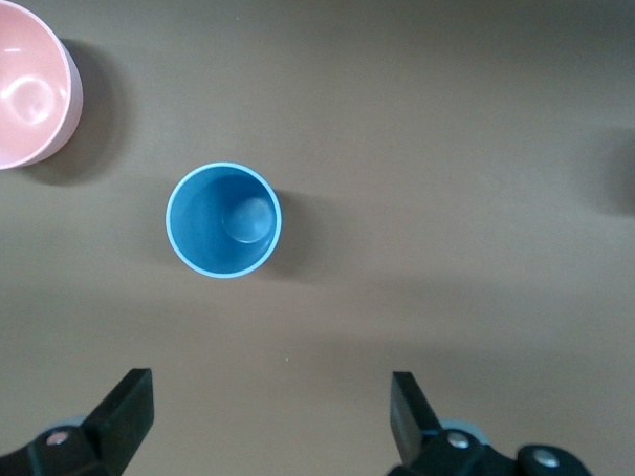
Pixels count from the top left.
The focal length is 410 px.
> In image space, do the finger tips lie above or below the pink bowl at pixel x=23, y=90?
Below
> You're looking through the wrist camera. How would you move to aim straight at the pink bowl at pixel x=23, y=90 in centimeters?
Left by 24.3 cm, up by 16.6 cm
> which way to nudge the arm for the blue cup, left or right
Left
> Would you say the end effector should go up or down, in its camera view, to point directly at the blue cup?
Up
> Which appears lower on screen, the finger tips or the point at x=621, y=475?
The point at x=621, y=475
